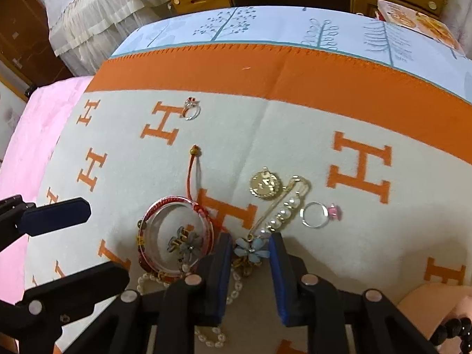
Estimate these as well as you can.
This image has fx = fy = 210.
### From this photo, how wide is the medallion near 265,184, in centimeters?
2

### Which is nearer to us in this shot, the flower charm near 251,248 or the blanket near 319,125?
flower charm

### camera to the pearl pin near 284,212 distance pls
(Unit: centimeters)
14

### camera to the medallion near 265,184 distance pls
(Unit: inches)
6

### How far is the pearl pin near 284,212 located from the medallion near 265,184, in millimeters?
23

